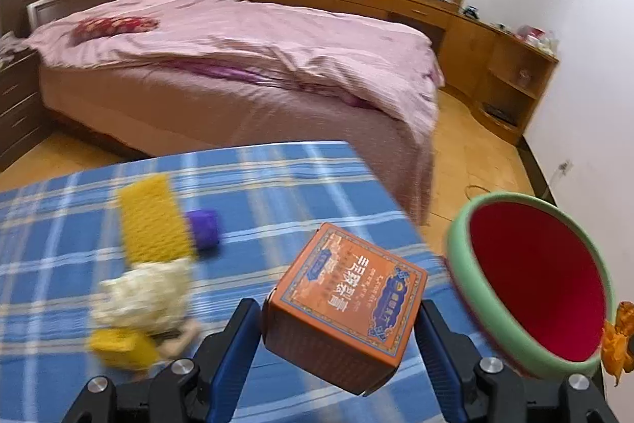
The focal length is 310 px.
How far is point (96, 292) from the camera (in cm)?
18.7
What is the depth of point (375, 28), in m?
1.554
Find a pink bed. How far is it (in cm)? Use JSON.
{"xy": [242, 60], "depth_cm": 78.2}
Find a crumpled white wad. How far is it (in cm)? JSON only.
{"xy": [145, 295], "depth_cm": 16.2}
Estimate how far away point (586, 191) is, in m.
1.144
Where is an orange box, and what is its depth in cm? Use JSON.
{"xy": [345, 310], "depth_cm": 9.9}
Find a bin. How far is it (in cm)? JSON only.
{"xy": [538, 280], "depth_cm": 39.2}
